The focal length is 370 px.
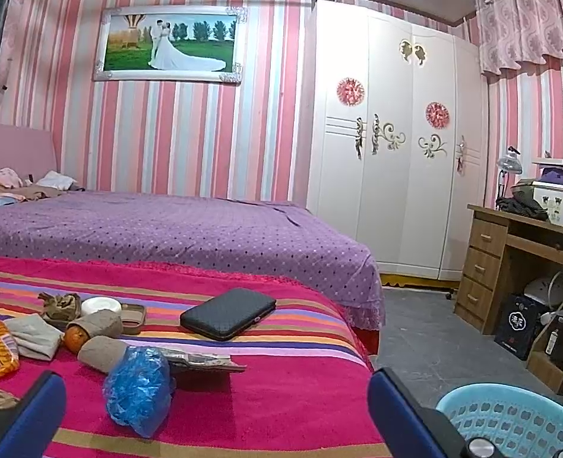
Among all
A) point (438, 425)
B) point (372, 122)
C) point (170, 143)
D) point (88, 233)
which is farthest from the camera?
point (170, 143)

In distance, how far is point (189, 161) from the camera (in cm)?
308.0

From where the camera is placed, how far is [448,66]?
263.7cm

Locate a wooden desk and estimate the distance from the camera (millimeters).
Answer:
[529, 266], 1892 millimeters

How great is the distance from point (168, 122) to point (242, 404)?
120.00 inches

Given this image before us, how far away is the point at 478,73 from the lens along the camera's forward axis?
2.685 meters

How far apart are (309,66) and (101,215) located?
2077 mm

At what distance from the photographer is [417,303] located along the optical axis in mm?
2432

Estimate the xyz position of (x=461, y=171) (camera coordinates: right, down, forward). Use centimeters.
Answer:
(150.5, -48.9, 275.3)

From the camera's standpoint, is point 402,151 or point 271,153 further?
point 271,153

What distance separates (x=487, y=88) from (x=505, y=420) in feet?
10.421

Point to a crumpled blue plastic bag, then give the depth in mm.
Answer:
(138, 389), 240 mm

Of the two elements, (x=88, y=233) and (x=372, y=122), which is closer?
(x=88, y=233)

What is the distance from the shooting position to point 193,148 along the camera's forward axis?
120.74 inches

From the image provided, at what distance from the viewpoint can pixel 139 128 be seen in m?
2.972

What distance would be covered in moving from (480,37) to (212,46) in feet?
7.933

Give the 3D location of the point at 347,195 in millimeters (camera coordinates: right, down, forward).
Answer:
(484, -246, 2658)

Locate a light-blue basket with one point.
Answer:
[529,432]

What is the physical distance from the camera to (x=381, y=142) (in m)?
2.642

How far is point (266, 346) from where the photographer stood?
444 mm
